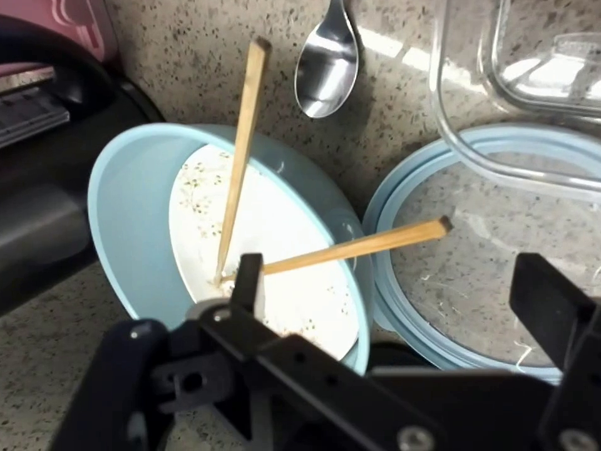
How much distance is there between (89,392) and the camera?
0.289ft

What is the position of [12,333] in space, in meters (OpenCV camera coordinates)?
(-0.250, 0.094, 0.401)

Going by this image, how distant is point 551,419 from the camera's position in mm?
73

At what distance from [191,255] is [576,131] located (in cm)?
28.3

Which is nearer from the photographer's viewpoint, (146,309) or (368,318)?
(368,318)

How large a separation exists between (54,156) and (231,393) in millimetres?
273

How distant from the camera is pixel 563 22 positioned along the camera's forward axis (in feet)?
0.705

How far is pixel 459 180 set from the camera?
27.7 cm

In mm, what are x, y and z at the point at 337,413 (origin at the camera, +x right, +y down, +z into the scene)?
(6, 31, 76)

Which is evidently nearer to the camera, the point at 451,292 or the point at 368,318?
the point at 368,318

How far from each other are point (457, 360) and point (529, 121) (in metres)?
0.179

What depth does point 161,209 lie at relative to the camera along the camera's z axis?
14.08 inches

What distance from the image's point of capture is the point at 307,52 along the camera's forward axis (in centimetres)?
27.1

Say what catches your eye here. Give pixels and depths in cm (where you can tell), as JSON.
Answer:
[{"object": "spoon", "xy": [327, 69], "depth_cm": 26.6}, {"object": "clear rectangular container", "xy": [559, 184]}, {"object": "light-blue bowl", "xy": [133, 207], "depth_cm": 34.0}]

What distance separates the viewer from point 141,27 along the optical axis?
35.0cm

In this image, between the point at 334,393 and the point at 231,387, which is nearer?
the point at 334,393

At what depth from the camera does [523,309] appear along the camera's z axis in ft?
0.501

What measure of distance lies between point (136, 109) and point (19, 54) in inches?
4.09
